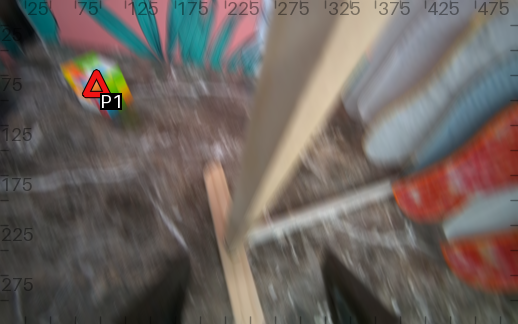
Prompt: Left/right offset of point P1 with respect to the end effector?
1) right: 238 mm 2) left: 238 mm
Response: 2

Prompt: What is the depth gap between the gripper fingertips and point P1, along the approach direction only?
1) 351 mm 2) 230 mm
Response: 2

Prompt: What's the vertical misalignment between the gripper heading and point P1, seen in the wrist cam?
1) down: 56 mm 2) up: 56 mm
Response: 2

